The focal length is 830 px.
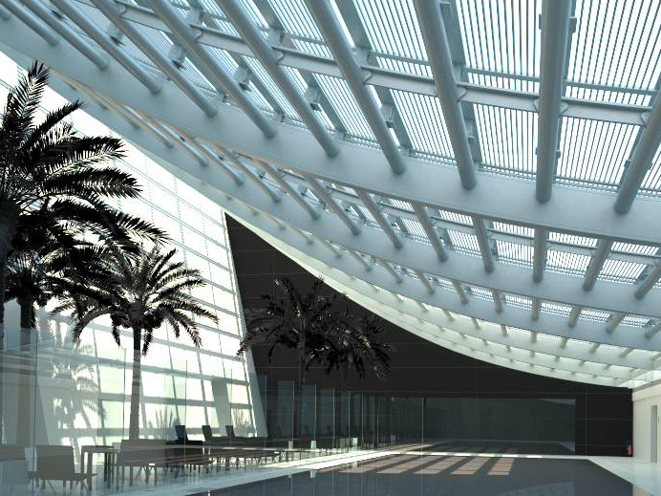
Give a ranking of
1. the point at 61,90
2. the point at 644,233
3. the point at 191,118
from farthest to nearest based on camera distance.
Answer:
the point at 61,90 → the point at 191,118 → the point at 644,233

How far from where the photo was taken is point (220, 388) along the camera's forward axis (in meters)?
19.5

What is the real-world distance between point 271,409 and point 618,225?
575 inches

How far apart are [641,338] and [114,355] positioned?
1395 centimetres

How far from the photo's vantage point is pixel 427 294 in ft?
76.6

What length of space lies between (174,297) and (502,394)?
64.6 ft

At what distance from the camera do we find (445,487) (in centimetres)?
1788

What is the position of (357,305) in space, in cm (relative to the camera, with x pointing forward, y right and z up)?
(4303, 139, -296)

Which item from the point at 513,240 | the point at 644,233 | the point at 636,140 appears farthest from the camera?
the point at 513,240

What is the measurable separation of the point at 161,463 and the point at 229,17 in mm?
10638

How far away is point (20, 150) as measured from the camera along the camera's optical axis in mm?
13360

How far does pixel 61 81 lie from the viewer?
20.2 metres

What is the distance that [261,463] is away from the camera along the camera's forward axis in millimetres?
22301

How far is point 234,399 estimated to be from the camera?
2047cm

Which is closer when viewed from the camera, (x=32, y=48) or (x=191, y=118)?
(x=191, y=118)

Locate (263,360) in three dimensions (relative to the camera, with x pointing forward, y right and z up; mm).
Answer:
(43582, -3554, -5913)

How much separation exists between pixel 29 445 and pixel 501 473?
15688 mm

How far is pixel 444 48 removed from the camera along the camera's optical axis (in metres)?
7.33

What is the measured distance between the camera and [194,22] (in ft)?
30.3

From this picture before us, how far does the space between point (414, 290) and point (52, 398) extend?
42.1 feet

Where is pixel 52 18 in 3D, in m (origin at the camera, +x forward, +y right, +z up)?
(11.42, -3.64, 2.94)

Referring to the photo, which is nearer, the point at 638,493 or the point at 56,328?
the point at 638,493

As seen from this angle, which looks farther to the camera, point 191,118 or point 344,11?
point 191,118
